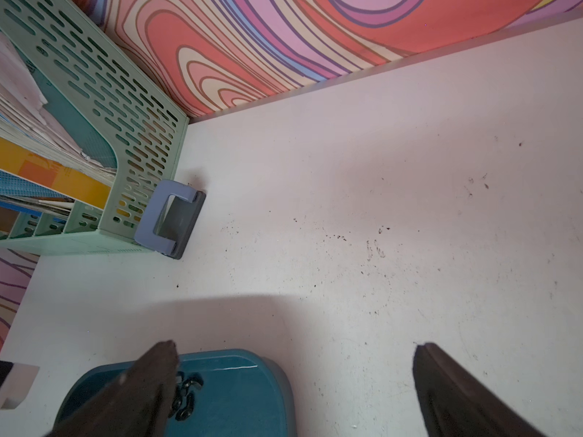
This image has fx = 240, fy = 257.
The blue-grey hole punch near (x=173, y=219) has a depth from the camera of 15.6 inches.
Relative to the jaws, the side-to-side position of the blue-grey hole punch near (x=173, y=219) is 8.2 inches left.
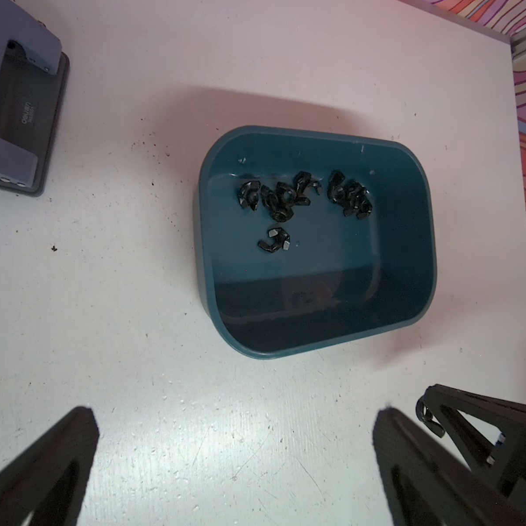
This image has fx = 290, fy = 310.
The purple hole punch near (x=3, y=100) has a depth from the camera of 7.9 inches.
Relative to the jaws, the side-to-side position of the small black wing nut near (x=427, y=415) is 7.9 inches right.
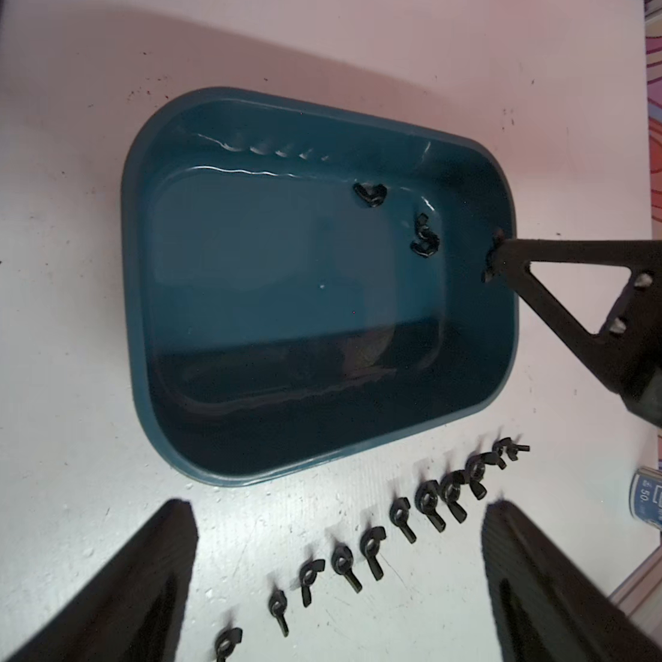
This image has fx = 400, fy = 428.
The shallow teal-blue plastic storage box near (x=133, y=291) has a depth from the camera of 6.1 inches.
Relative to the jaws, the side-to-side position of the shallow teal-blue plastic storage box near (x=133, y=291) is 3.1 inches left.
